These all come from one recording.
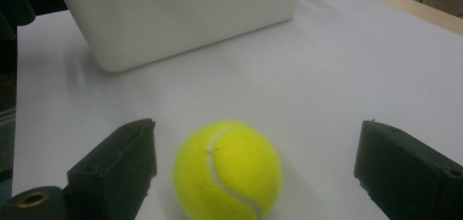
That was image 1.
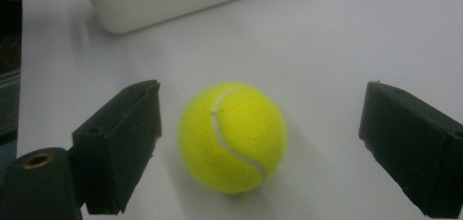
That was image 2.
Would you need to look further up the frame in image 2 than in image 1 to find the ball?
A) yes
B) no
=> A
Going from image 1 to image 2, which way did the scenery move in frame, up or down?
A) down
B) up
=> B
